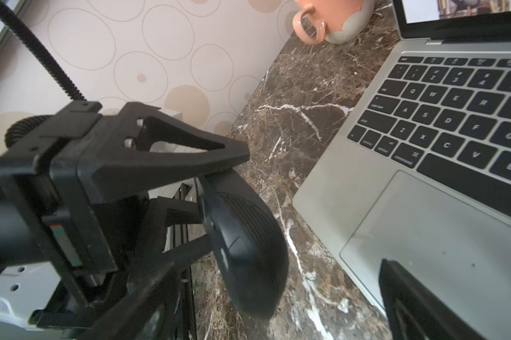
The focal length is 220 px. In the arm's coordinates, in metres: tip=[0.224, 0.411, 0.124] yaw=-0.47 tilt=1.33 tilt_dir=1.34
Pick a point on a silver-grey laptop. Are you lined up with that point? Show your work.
Silver-grey laptop: pixel (451, 183)
Where the gripper would land, going straight down: (386, 312)
Error right in the image ≈ 0.069 m
Error up in the image ≈ 0.062 m
Image right, in the arm's axes = (cos(yaw), sin(yaw)) = (cos(-0.47), sin(-0.47)) = (0.892, -0.453)
Image up, in the arm's axes = (-sin(yaw), cos(yaw)) = (0.453, 0.892)
Move = error right · image right + error up · image up = 0.069 · (0.892, -0.453) + 0.062 · (0.453, 0.892) = (0.090, 0.024) m
Goal = tip + move = (0.224, 0.411) + (0.090, 0.024) = (0.314, 0.435) m
Distance to move = √(0.090² + 0.024²) = 0.093 m
Lined up (within 0.02 m)? 0.093 ≥ 0.02, so no
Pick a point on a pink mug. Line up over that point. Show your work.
Pink mug: pixel (336, 3)
Where the gripper would land, going straight down: (386, 312)
Error right in the image ≈ 0.063 m (measured in the arm's xy plane; from this camera angle, the point appears left of the landing spot)
Error up in the image ≈ 0.300 m
Image right, in the arm's axes = (cos(yaw), sin(yaw)) = (cos(-0.47), sin(-0.47)) = (0.892, -0.453)
Image up, in the arm's axes = (-sin(yaw), cos(yaw)) = (0.453, 0.892)
Move = error right · image right + error up · image up = 0.063 · (0.892, -0.453) + 0.300 · (0.453, 0.892) = (0.192, 0.239) m
Goal = tip + move = (0.224, 0.411) + (0.192, 0.239) = (0.416, 0.650) m
Distance to move = √(0.192² + 0.239²) = 0.307 m
Lined up before the move (within 0.02 m)? 0.307 ≥ 0.02, so no
